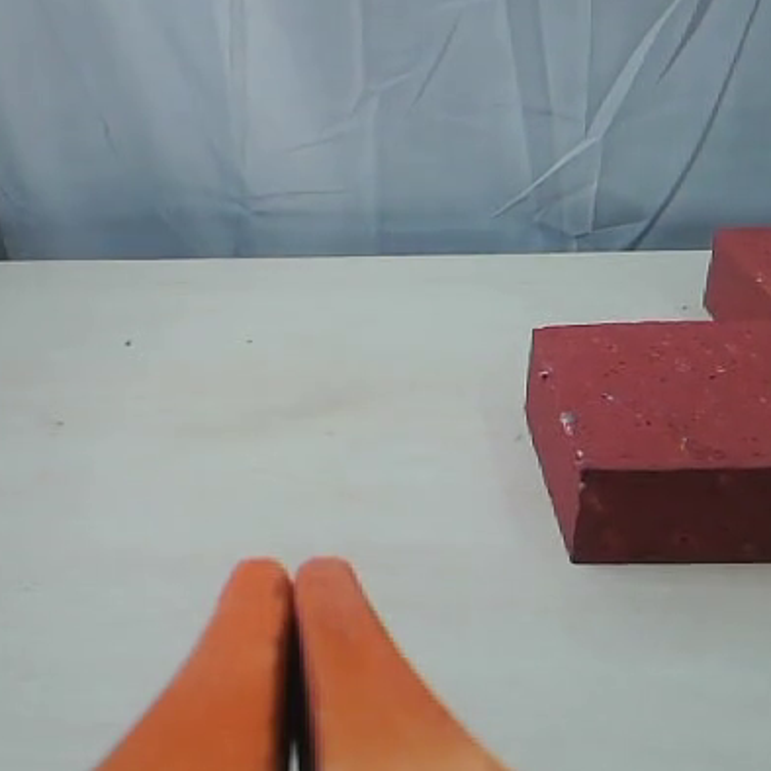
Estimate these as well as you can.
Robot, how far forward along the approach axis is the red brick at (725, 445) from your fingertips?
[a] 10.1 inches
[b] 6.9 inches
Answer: a
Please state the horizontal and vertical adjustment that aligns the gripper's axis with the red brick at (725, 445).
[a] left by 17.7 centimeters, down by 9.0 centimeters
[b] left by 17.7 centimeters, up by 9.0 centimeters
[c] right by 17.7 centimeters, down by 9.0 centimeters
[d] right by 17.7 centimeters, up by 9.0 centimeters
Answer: c
